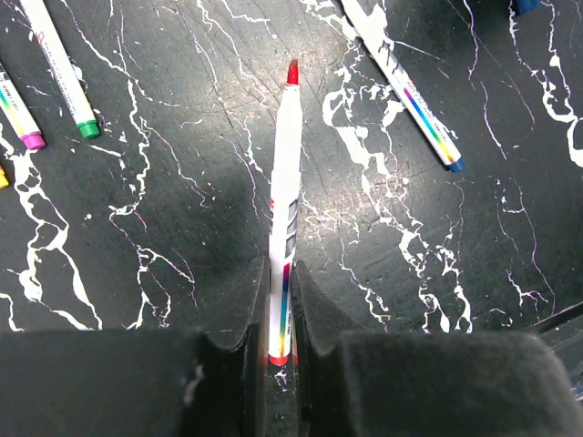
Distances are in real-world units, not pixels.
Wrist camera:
Q: What is the Euclidean distance between the point at [120, 204] and the point at [432, 189]?
A: 0.197 metres.
Q: Estimate how far from the lens the point at [120, 204] is.
A: 0.214 metres.
Q: How far back from the lens is the point at [241, 255]?
A: 0.229 metres.
Q: Work out how far the point at [467, 132] is from the camera's viewpoint.
A: 0.230 metres.
Q: How far back from the lens is the point at [444, 203]?
A: 0.238 metres.
